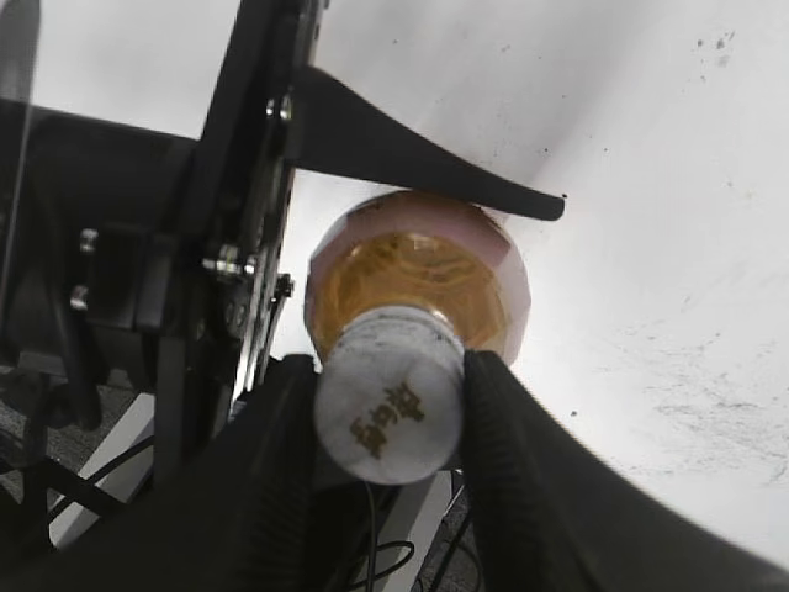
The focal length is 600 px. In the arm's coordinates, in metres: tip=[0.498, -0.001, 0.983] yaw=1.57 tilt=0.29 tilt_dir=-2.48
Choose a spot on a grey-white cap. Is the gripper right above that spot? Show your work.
Grey-white cap: at (387, 396)
Going straight down, the gripper lands at: (391, 400)
Error right in the picture ≈ 0.001 m
Error up in the picture ≈ 0.005 m
Picture right, in the arm's axes = (cos(yaw), sin(yaw)) = (cos(1.57), sin(1.57)) = (0.001, 1.000)
Picture up, in the arm's axes = (-sin(yaw), cos(yaw)) = (-1.000, 0.001)
Move = error right × picture right + error up × picture up = 0.001 × (0.001, 1.000) + 0.005 × (-1.000, 0.001) = (-0.005, 0.001) m
Goal = tip + move = (0.498, -0.001) + (-0.005, 0.001) = (0.493, 0.000) m
Length of the move = √((-0.005)² + 0.001²) = 0.005 m
Lined up (within 0.02 m)? 0.005 < 0.02, so yes
